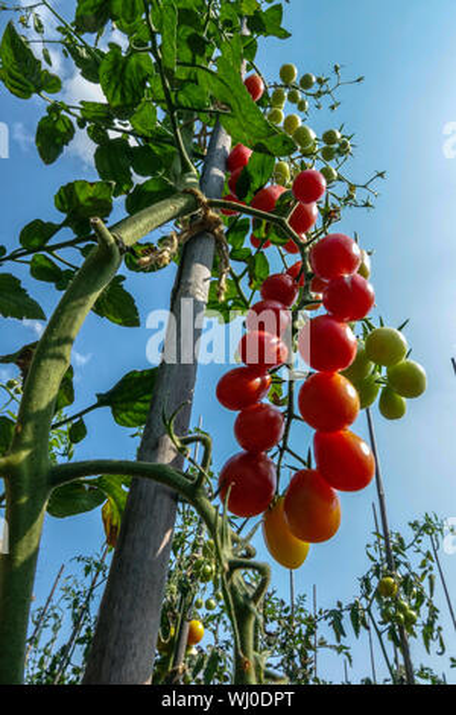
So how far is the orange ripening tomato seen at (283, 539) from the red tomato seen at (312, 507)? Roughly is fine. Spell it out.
Thirty-three millimetres.
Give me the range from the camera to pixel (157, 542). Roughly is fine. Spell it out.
Two hundred fifty-two millimetres.
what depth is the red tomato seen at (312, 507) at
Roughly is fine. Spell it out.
Two hundred eighty-three millimetres.
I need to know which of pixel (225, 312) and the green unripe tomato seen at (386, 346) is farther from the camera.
Pixel (225, 312).
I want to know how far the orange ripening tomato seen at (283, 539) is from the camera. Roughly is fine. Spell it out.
Three hundred six millimetres.
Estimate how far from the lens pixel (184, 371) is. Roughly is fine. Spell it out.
Three hundred eleven millimetres.
